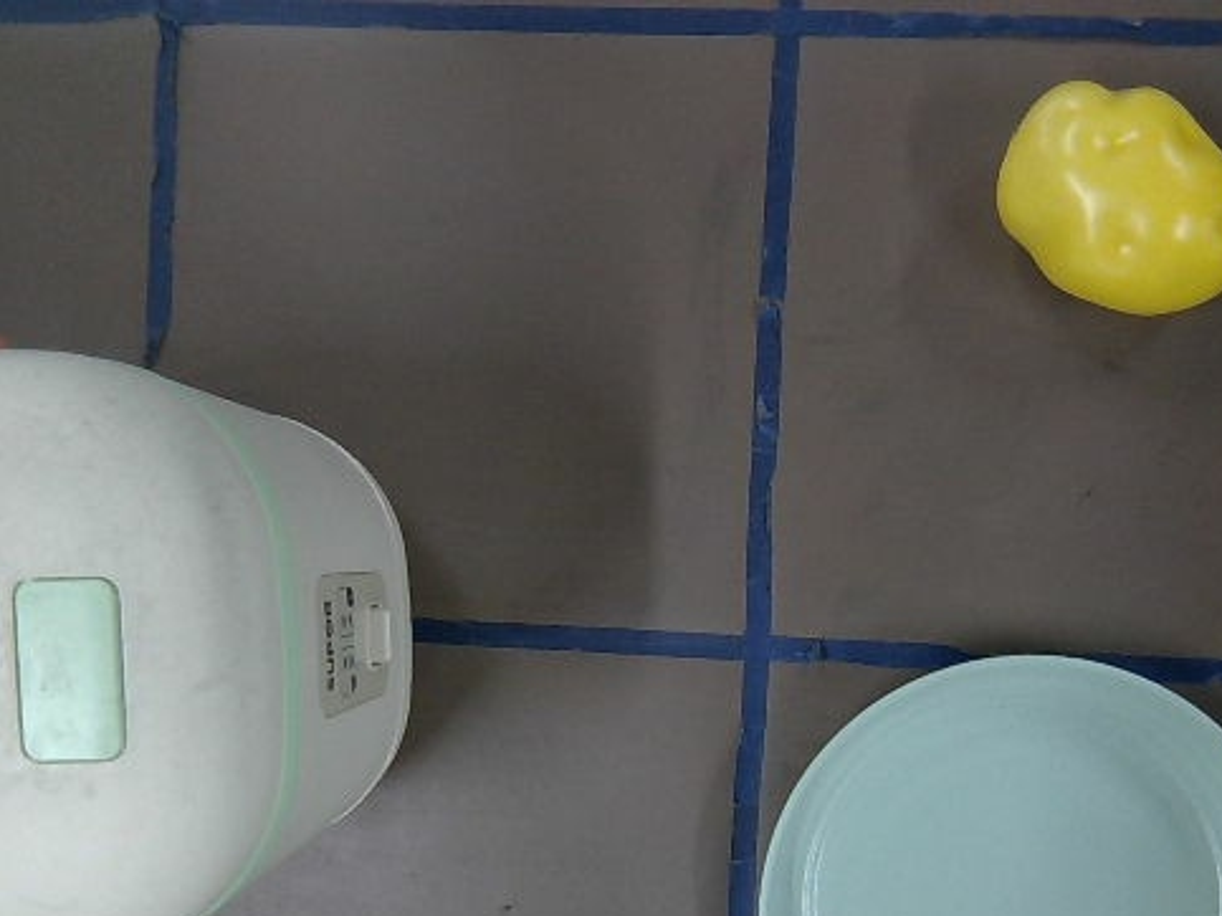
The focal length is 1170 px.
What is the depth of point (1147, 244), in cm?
40.1
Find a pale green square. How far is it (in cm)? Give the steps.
Position in the image: (69, 669)
Edges: (65, 577), (74, 761)
Size in the image = √((74 - 65)² + (761 - 577)²) = 184 px
True size ≈ 4.5 cm
Distance from the camera = focal length · true size / size in the image = 1170 · 4.5 / 184 = 28.6 cm
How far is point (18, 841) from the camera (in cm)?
28.9
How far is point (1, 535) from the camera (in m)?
0.285
